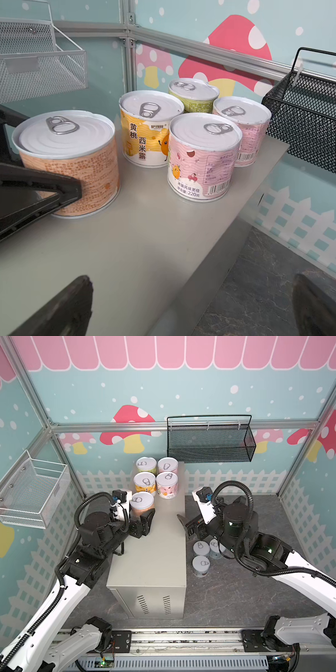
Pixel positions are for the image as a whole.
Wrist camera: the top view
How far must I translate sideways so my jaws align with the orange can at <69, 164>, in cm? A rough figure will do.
9 centimeters to the left
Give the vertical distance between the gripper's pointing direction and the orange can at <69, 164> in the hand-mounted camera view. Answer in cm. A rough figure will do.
2 centimeters up
